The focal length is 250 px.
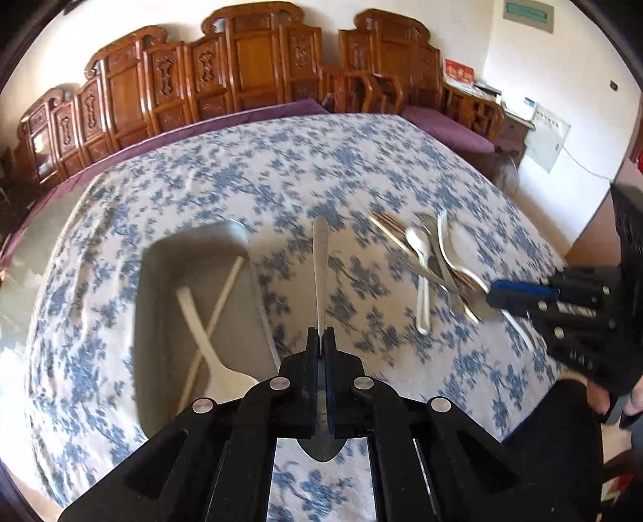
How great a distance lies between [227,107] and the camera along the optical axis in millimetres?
976

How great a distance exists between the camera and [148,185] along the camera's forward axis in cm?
39.5

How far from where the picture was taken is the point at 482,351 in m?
0.219

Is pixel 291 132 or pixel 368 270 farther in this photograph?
pixel 291 132

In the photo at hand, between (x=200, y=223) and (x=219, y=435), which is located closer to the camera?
(x=219, y=435)

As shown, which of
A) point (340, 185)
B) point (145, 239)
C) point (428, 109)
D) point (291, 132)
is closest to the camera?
point (145, 239)

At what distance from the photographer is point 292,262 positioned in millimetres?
284

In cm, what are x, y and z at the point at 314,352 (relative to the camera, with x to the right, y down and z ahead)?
(-0.3, 3.4, 10.3)

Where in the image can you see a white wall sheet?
[551,139]

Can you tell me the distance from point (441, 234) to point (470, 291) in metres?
0.095

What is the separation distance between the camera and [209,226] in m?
0.244

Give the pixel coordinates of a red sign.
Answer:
(459, 74)

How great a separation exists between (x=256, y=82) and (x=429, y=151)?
0.983m

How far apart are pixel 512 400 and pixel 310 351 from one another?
0.819 feet

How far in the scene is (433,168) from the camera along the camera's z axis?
451 millimetres

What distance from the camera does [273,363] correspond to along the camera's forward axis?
212mm

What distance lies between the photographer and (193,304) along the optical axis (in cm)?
23.8

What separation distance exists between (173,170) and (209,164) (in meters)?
0.088

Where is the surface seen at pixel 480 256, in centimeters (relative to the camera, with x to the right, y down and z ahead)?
(23.0, -2.4, 30.3)
